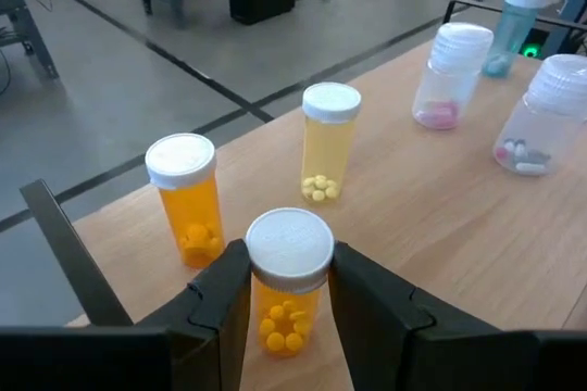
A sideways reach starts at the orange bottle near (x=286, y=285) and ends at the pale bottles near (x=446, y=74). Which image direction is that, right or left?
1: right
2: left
1
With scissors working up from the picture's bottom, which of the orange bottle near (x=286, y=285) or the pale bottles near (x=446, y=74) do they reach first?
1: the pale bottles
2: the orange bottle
2
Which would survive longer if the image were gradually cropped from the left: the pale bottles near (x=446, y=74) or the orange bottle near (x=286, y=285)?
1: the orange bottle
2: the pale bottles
2
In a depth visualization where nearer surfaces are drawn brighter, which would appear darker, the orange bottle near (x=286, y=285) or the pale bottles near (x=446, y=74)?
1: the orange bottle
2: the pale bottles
2
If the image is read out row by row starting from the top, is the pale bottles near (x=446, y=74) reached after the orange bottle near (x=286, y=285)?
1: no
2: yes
1
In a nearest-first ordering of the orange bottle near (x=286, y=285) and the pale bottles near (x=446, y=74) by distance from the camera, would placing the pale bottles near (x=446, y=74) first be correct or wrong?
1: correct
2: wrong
2
